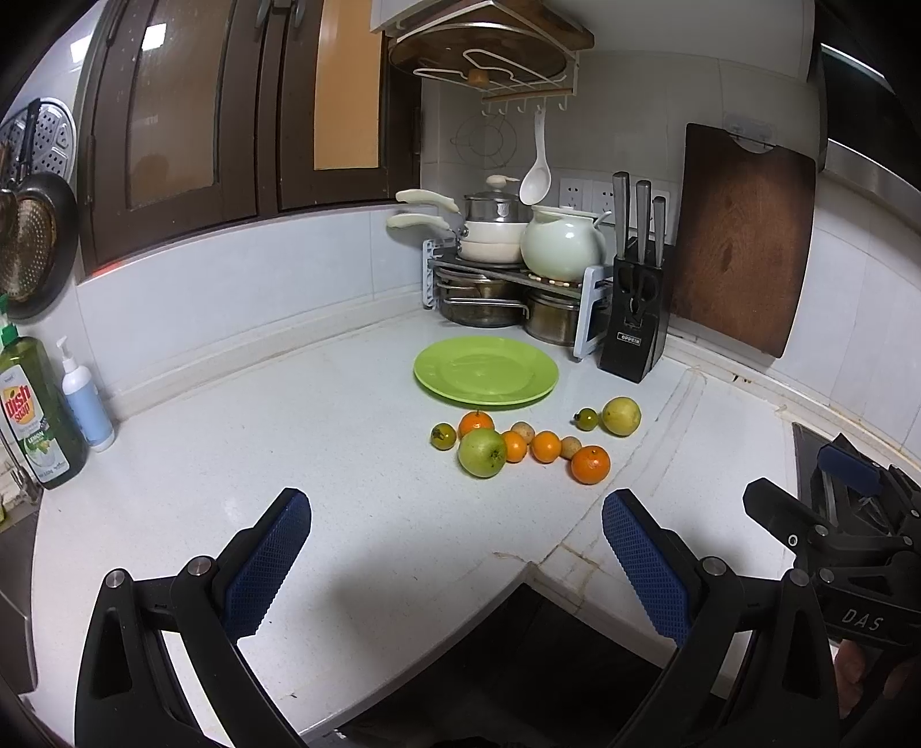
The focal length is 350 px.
Tell me whether the green apple has to head closer to the camera or farther from the camera to reach the empty green plate located at 487,373.
Farther.
The black knife block located at 636,340 is the target. Which way does the green apple have to move in the image to reach it, right or left?
Right.
In screen terms, is the pot rack located at 587,305 up or down from the green apple?
Up.
So if the empty green plate located at 487,373 were to go to where the black knife block located at 636,340 is, what's that move in the camera's left/right, up/down and forward/back?
Right by 24.8 centimeters; up by 5.5 centimeters; back by 3.2 centimeters.
Looking at the gripper camera image, is the green apple narrower than 3 centimeters? Write 1 for yes and 0 for no.
0
compared to the pot rack located at 587,305, is the green apple closer to or farther from the camera?
Closer.
The spot occupied by the black knife block located at 636,340 is where the yellow pear located at 620,415 needs to end up; what move in the camera's left/right, up/down and forward/back directions gets it there?
Right by 9.3 centimeters; up by 11.4 centimeters; forward by 12.2 centimeters.
